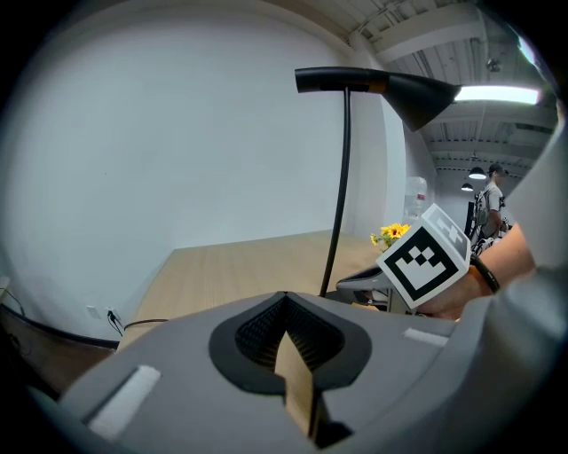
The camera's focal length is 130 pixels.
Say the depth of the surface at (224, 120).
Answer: Roughly 0.506 meters.
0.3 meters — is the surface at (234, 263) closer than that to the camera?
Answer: no
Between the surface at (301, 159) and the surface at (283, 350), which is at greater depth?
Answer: It's the surface at (301, 159).
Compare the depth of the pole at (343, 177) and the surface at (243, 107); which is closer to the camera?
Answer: The pole at (343, 177) is closest.
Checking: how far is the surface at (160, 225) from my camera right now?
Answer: Close to 0.480 meters.
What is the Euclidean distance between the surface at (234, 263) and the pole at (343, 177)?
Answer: Looks like 0.417 meters.
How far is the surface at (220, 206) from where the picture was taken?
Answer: Approximately 0.590 meters.
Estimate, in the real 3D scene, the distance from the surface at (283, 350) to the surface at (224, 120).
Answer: My estimate is 0.832 meters.
